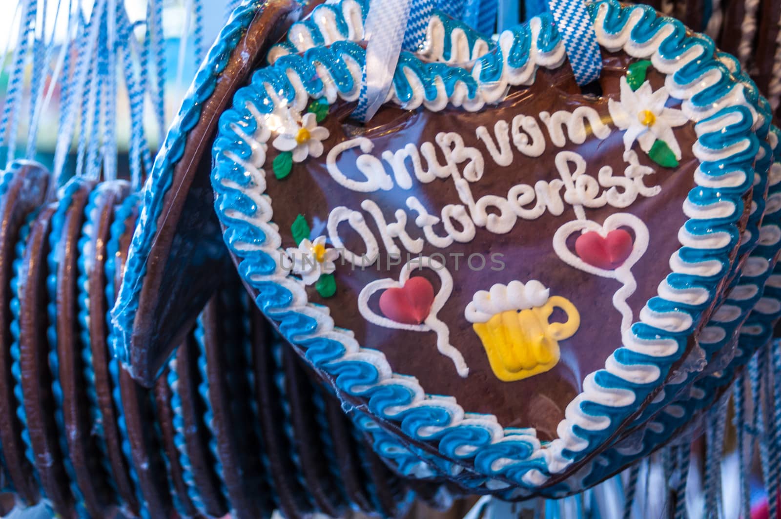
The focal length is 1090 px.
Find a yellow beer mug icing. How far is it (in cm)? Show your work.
Location: (520, 327)
Edge pixels: (466, 306), (568, 338)
Size in the image = √((568 - 466)² + (338 - 306)²) = 107 px
True size ≈ 3.7 cm
Distance from the camera = focal length · true size / size in the image = 1090 · 3.7 / 107 = 37.7 cm
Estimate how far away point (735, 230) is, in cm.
36.8
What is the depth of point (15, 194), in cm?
45.0
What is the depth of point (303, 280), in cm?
37.2
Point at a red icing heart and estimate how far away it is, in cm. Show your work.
Location: (605, 248)
Edge pixels: (575, 249), (633, 245)
Size in the image = √((633 - 575)² + (249 - 245)²) = 58 px
True size ≈ 2.0 cm
Distance from the camera = focal length · true size / size in the image = 1090 · 2.0 / 58 = 37.6 cm
